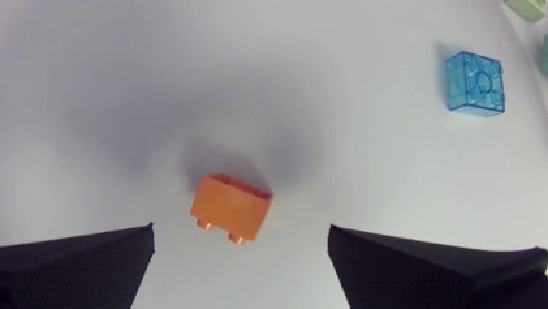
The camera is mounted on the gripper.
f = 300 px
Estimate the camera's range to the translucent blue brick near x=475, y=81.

Looks like 133 mm.

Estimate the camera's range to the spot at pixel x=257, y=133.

Looks like 156 mm.

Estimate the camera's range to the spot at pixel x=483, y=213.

Looks like 149 mm.

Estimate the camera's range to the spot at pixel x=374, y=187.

Looks like 153 mm.

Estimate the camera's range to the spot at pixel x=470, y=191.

Looks like 150 mm.

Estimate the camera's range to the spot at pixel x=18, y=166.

Looks like 164 mm.

